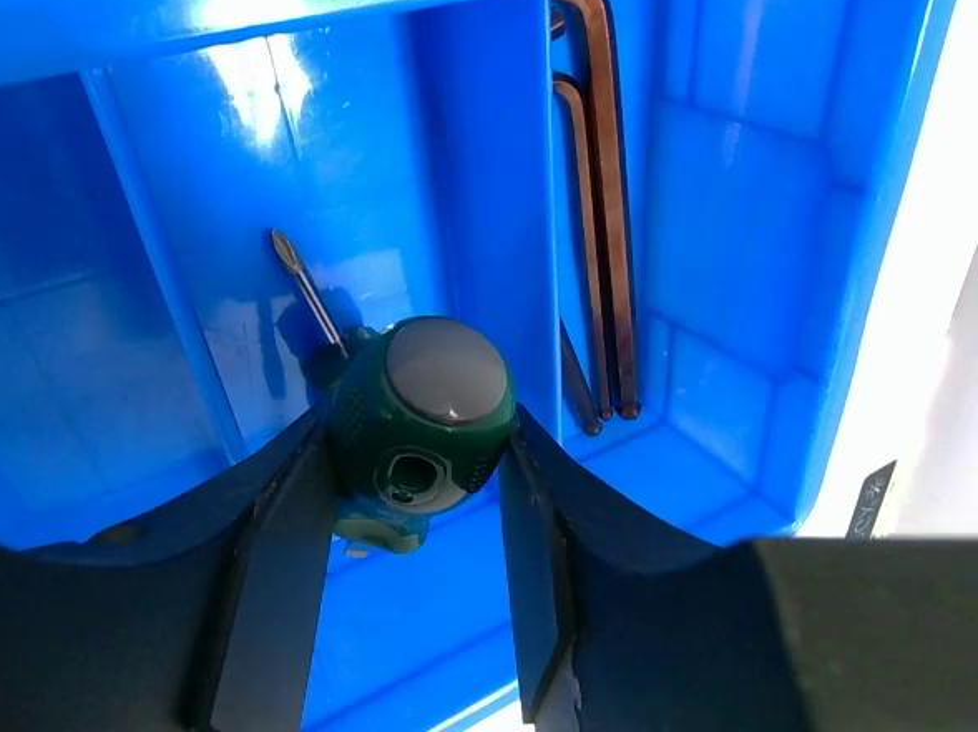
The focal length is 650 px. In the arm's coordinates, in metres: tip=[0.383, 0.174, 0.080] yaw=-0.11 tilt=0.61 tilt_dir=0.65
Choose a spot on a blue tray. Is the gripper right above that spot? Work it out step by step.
Blue tray: at (166, 35)
Where the gripper would land: (419, 416)
Offset right in the image ~ -0.042 m
Offset up in the image ~ 0.080 m
Image right, in the arm's axes = (cos(yaw), sin(yaw)) = (cos(-0.11), sin(-0.11)) = (0.994, -0.110)
Image up, in the arm's axes = (-sin(yaw), cos(yaw)) = (0.110, 0.994)
Move = offset right * image right + offset up * image up = -0.042 * (0.994, -0.110) + 0.080 * (0.110, 0.994) = (-0.033, 0.084) m
Target = tip + move = (0.383, 0.174) + (-0.033, 0.084) = (0.350, 0.258) m
Distance to move = sqrt((-0.033)**2 + 0.084**2) = 0.090 m
Lined up (within 0.02 m)? 0.090 >= 0.02, so no
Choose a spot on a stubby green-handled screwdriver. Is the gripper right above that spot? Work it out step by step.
Stubby green-handled screwdriver: at (432, 374)
Where the gripper would land: (419, 416)
Offset right in the image ~ -0.006 m
Offset up in the image ~ 0.023 m
Image right, in the arm's axes = (cos(yaw), sin(yaw)) = (cos(-0.11), sin(-0.11)) = (0.994, -0.110)
Image up, in the arm's axes = (-sin(yaw), cos(yaw)) = (0.110, 0.994)
Move = offset right * image right + offset up * image up = -0.006 * (0.994, -0.110) + 0.023 * (0.110, 0.994) = (-0.003, 0.024) m
Target = tip + move = (0.383, 0.174) + (-0.003, 0.024) = (0.380, 0.198) m
Distance to move = sqrt((-0.003)**2 + 0.024**2) = 0.024 m
Lined up (within 0.02 m)? 0.024 >= 0.02, so no
